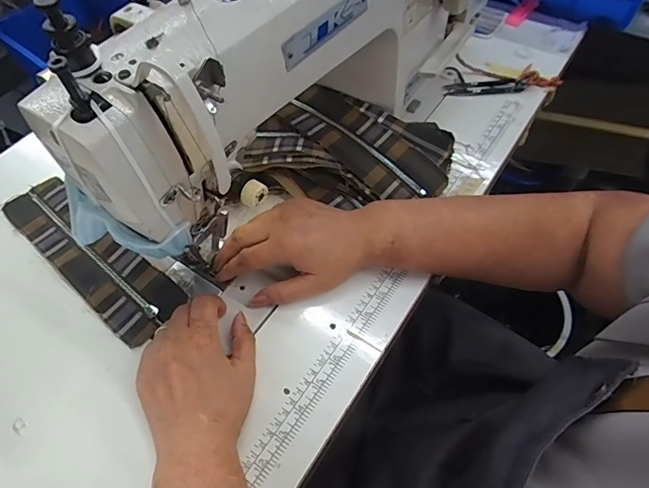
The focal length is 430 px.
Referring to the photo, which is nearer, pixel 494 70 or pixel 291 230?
pixel 291 230

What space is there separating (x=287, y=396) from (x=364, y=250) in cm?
14.1

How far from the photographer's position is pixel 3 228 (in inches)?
18.55

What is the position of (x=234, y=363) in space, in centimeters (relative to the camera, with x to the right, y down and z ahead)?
(-7.3, 9.7, 34.8)

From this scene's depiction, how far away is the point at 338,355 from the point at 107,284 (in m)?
0.239

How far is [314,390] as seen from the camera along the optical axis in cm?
36.1

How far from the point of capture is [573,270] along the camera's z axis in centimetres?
37.5

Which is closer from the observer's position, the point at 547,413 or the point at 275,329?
the point at 547,413

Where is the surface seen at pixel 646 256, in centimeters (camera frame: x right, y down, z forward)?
(22.9, 0.9, 30.4)

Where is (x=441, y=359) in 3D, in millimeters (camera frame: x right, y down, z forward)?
(145, 142, 530)

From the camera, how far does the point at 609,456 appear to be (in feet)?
0.811

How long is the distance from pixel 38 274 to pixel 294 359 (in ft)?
0.919

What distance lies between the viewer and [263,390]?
363 millimetres

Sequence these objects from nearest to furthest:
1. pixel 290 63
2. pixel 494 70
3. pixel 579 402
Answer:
pixel 579 402 → pixel 290 63 → pixel 494 70

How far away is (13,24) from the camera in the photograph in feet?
4.011

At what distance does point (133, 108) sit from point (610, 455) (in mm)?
338

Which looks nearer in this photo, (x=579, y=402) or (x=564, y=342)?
(x=579, y=402)

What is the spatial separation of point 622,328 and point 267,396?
0.896 ft

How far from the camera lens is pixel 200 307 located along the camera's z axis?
1.153 ft

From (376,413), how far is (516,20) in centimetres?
58.3

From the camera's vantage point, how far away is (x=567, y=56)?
0.575 metres

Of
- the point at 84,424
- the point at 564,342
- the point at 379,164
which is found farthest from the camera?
the point at 564,342

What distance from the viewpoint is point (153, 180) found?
27.1cm
